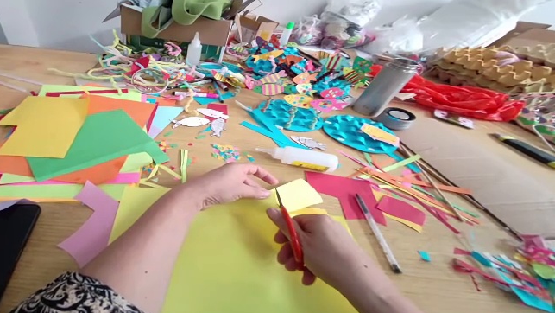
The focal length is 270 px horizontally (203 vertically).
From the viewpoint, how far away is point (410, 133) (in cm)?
71.9

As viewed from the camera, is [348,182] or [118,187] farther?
[348,182]

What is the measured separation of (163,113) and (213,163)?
0.184 m

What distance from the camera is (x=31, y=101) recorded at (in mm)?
418

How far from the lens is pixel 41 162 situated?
1.131 ft

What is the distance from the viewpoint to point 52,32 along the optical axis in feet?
3.173

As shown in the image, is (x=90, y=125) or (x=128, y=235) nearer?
(x=128, y=235)

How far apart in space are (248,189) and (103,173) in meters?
0.218

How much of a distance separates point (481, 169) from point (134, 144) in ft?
2.201

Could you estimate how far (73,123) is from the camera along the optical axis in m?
0.406

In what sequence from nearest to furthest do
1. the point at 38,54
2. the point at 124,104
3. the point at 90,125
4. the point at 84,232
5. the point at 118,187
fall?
the point at 84,232
the point at 118,187
the point at 90,125
the point at 124,104
the point at 38,54

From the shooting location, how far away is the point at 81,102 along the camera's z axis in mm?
448

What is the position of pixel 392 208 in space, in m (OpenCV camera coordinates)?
(0.163, 0.098, 0.519)

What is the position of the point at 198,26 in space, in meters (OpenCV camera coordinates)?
(-0.199, -0.460, 0.636)

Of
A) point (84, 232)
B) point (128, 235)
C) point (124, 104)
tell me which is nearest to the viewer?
point (128, 235)

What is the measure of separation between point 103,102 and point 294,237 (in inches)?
18.14

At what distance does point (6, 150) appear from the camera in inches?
13.28

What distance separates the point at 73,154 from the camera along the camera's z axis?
0.371 metres

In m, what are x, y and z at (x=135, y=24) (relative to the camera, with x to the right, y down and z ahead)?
(-0.365, -0.456, 0.580)

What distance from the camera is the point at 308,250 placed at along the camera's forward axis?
322 mm

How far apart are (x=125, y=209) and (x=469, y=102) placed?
34.75 inches

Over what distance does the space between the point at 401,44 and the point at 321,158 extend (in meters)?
0.901

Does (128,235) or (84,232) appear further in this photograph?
(84,232)
